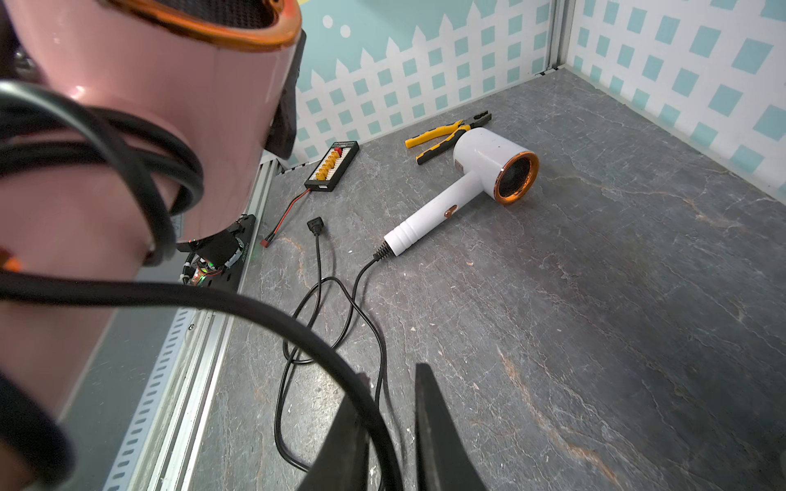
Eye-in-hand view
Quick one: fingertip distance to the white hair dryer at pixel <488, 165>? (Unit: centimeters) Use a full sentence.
The gap between the jaw tips and the white hair dryer at pixel <488, 165> is about 35.0 cm.

